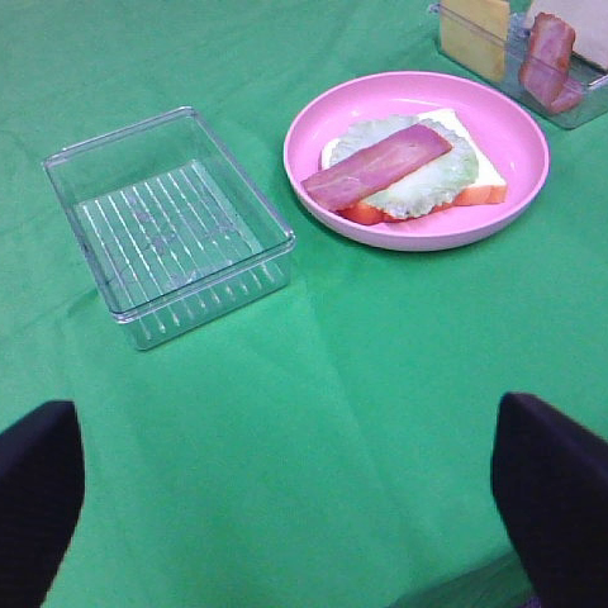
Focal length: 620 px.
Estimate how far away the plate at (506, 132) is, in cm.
48.7
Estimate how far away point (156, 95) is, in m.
0.64
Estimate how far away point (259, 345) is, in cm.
43.2
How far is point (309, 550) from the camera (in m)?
0.34
